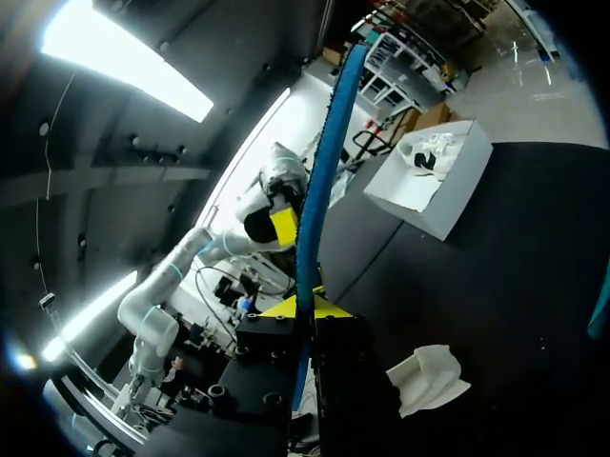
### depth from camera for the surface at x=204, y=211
Close to 471.6 cm.

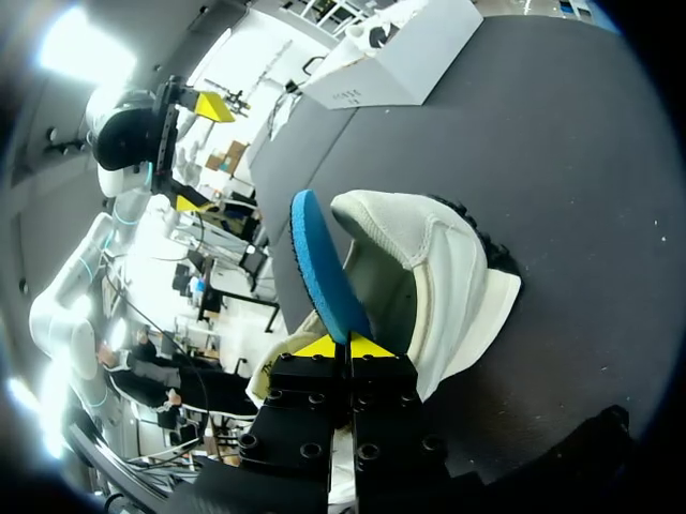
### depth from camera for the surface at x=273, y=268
Close to 46.4 cm.

